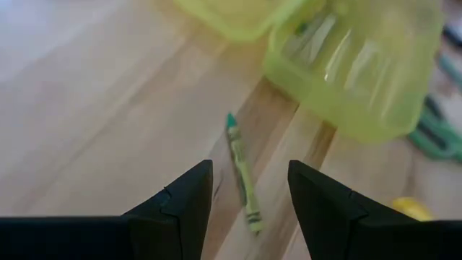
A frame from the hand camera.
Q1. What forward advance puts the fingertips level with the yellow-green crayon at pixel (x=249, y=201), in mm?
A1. 48 millimeters

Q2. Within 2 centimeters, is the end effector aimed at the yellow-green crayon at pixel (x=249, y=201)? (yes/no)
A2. No

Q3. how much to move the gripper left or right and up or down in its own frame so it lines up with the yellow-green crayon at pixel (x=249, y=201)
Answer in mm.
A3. 2 millimeters right / 51 millimeters down

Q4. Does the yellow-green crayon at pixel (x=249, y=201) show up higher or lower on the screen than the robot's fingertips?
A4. Lower

